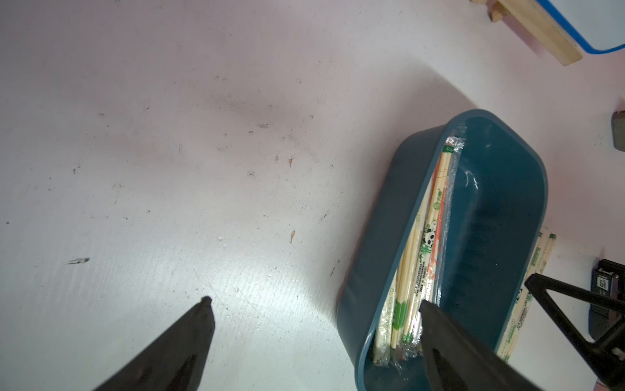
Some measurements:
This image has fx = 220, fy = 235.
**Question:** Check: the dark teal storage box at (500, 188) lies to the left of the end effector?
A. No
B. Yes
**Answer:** A. No

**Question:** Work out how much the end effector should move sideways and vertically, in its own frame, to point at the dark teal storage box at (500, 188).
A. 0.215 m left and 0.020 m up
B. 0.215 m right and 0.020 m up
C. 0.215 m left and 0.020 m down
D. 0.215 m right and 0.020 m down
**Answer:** D. 0.215 m right and 0.020 m down

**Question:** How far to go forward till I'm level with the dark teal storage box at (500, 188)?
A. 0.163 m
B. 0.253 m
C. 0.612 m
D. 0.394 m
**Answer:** A. 0.163 m

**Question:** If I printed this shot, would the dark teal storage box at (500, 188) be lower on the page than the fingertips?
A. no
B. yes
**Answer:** A. no

